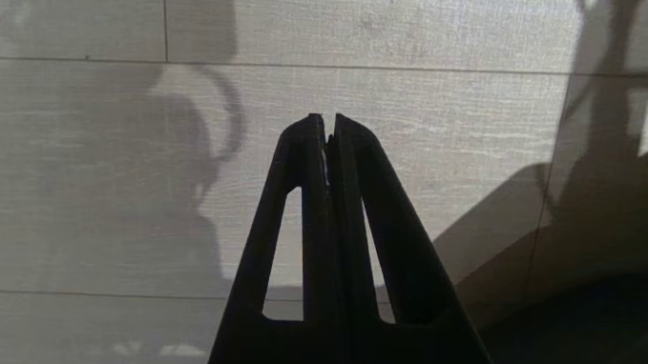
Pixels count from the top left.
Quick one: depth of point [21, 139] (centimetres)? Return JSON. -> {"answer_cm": 44.0}
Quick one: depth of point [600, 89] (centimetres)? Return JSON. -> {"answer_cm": 45.3}
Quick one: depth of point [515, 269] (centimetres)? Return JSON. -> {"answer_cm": 51.3}
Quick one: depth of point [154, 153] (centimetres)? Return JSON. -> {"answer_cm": 45.2}
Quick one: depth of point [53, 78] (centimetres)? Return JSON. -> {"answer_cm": 42.2}
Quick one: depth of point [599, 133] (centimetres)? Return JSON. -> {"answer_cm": 46.8}
